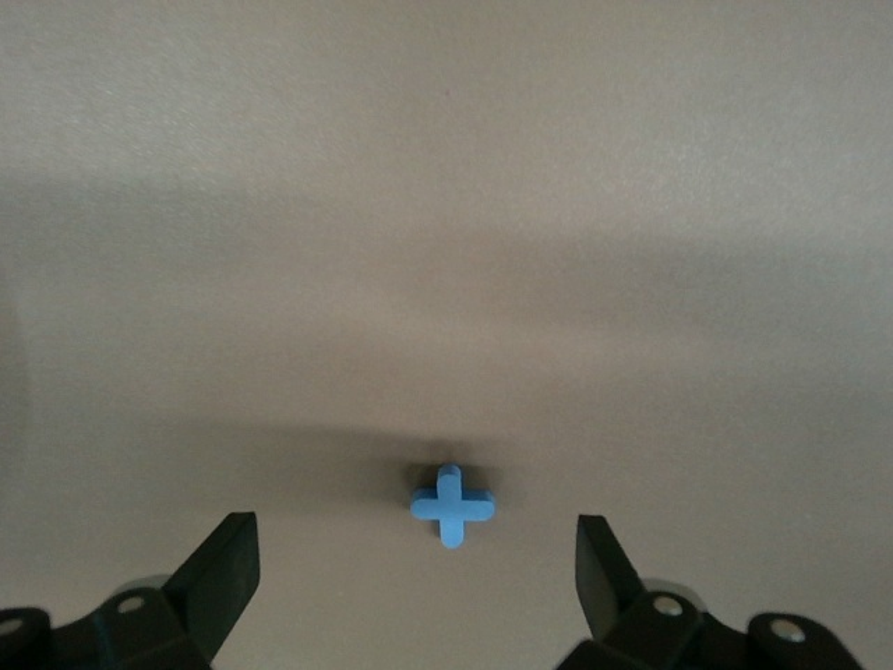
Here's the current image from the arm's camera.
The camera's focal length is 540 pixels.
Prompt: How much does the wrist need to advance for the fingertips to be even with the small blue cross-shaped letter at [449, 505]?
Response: 1.1 inches or so.

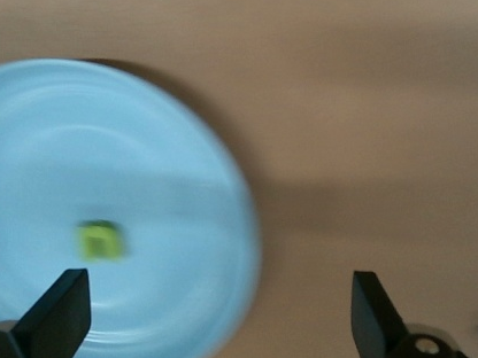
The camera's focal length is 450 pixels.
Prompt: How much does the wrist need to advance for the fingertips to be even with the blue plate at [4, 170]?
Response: 3.9 inches or so.

